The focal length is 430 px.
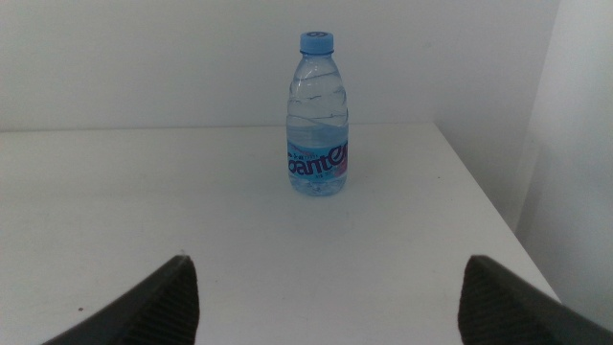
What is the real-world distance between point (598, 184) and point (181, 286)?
53.4 cm

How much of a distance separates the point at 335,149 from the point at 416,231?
0.112 m

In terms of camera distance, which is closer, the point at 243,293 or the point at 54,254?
the point at 243,293

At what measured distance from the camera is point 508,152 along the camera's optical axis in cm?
66.5

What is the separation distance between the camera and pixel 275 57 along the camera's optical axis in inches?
23.07

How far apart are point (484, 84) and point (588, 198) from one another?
0.200 m

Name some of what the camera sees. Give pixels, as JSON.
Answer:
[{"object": "water bottle", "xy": [318, 117]}]

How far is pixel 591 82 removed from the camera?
503 millimetres

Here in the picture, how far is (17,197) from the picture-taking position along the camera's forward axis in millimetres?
462

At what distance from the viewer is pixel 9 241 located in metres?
0.398

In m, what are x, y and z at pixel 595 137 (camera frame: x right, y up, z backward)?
(0.330, 0.039, -0.497)

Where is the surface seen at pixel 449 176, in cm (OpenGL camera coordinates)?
(16.5, -0.6, -50.2)

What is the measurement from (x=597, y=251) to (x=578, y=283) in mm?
60

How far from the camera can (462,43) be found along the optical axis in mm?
580

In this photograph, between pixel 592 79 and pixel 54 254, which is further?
pixel 592 79

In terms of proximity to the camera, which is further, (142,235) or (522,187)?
(522,187)

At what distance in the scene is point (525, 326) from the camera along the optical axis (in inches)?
3.41

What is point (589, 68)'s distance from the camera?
0.504 meters
